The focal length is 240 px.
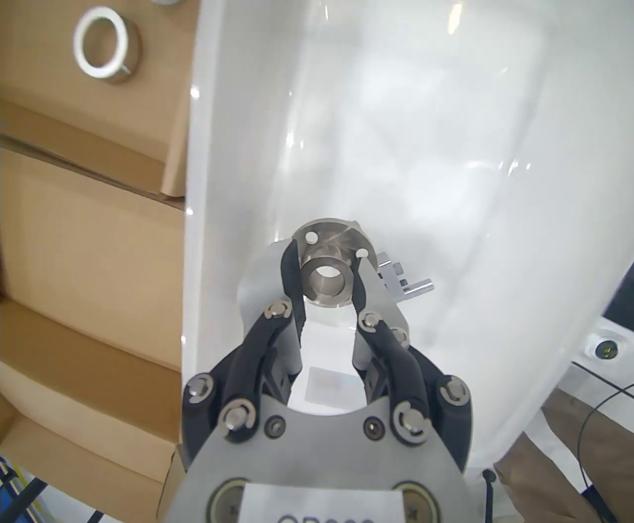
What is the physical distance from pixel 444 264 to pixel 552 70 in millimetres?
160

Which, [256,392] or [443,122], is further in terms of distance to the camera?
[443,122]

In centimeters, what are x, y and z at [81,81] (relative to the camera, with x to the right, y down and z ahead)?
(-19.3, -15.1, 17.6)

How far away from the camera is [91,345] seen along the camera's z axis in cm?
24.4

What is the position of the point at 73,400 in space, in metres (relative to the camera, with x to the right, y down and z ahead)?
(-0.222, 0.127, 0.199)

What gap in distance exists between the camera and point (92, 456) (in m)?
0.302

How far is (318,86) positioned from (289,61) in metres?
0.026

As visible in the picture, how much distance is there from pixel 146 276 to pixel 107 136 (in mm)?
124

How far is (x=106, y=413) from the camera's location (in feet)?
0.656

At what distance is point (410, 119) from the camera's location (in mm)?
169

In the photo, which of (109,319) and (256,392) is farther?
(109,319)

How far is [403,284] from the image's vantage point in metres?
0.204

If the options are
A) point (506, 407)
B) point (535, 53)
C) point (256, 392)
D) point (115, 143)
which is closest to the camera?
point (256, 392)

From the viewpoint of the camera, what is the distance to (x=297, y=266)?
4.93 inches

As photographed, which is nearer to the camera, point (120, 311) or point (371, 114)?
point (371, 114)

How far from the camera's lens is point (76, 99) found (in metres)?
0.180

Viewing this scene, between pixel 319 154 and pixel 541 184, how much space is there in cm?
17.4

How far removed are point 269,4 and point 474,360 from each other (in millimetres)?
331

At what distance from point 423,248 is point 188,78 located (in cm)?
22.7

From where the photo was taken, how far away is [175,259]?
213 mm

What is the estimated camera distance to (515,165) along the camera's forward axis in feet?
0.560

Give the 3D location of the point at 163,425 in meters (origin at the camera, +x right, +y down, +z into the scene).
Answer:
(-0.139, 0.149, 0.208)

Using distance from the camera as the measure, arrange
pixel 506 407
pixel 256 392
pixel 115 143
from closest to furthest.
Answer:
pixel 256 392 < pixel 115 143 < pixel 506 407
